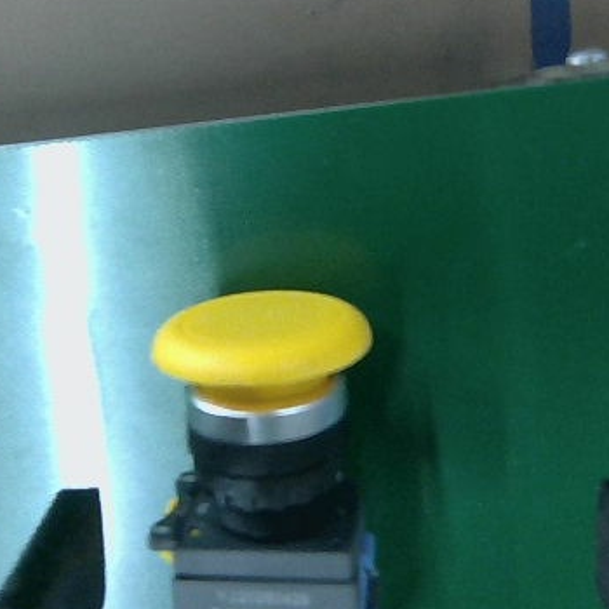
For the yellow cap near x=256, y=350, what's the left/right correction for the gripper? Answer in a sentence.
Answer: The lateral shift required before the jaws line up with the yellow cap near x=256, y=350 is 0.017 m to the left.
